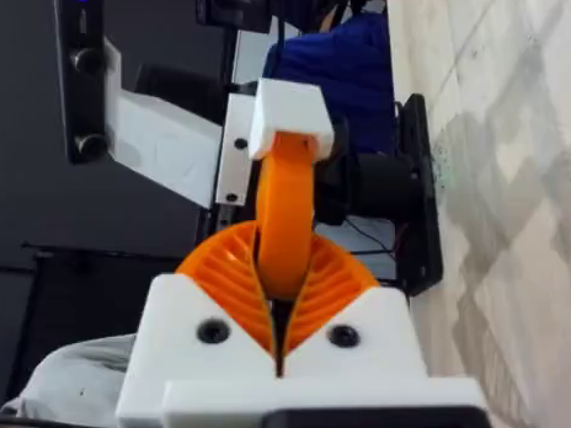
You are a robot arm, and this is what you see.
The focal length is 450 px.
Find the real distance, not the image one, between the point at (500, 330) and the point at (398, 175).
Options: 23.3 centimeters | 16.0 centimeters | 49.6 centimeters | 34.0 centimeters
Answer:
16.0 centimeters
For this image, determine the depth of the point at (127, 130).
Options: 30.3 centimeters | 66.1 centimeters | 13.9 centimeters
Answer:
30.3 centimeters
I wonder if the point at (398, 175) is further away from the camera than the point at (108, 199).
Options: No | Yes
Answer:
No
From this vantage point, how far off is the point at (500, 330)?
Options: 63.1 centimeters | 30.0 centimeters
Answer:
30.0 centimeters
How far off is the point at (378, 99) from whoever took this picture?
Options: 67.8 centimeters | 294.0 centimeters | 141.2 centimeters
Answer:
141.2 centimeters
